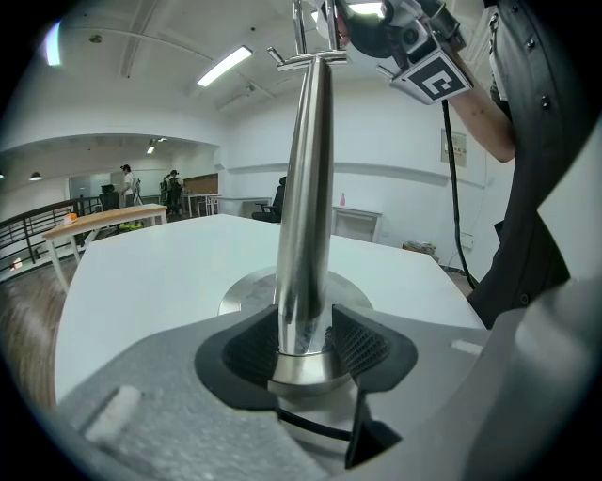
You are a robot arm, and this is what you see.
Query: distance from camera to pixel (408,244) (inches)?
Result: 70.7 in
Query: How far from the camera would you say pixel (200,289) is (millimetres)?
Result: 176 mm
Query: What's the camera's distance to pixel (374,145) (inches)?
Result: 72.5 in
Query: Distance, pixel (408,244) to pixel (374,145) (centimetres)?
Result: 160.2 cm
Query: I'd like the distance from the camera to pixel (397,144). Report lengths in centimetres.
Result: 168.2 cm
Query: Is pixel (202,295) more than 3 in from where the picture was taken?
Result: yep
